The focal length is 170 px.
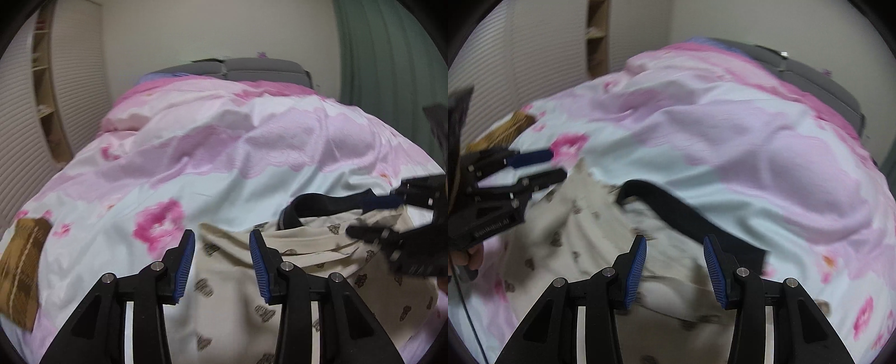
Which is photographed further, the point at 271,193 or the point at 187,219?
the point at 271,193

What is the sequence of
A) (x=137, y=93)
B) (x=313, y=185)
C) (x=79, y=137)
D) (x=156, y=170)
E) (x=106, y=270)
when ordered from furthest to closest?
(x=79, y=137) → (x=137, y=93) → (x=156, y=170) → (x=313, y=185) → (x=106, y=270)

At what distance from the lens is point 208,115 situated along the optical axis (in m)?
0.266

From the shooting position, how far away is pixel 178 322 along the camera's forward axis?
0.423 feet

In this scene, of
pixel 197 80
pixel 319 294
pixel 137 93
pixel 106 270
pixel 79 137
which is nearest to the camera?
pixel 319 294

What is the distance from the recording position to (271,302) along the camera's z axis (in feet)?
0.211

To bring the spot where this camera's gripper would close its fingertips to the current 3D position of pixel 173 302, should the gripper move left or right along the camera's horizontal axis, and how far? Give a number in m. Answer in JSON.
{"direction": "left", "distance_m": 0.021}

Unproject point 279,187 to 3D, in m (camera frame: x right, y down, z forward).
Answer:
(0.080, -0.004, 0.232)

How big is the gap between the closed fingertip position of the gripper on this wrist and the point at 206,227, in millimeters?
58

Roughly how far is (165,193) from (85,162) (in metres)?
0.386

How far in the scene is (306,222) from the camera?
0.190m

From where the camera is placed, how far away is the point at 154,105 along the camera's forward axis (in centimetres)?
41.2

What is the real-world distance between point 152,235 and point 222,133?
0.614ft

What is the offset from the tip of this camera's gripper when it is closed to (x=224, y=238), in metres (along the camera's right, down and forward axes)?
(0.003, 0.016, 0.047)

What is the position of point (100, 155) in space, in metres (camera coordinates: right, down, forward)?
(-0.343, -0.100, 0.394)

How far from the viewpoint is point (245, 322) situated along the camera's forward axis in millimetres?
129

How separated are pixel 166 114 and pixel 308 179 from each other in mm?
315

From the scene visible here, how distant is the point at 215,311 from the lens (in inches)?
5.48

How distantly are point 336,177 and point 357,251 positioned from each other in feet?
0.410

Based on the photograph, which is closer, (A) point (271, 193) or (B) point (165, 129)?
(A) point (271, 193)

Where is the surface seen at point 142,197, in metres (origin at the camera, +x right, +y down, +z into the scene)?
(-0.107, 0.009, 0.215)

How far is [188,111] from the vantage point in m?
0.316

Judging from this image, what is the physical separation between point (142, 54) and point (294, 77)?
1.701 metres

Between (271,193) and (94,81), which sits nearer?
(271,193)

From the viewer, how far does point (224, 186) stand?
0.215m

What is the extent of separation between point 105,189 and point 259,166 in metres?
0.314

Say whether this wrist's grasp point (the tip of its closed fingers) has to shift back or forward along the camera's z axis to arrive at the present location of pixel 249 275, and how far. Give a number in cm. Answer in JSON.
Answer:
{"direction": "forward", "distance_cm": 3.8}
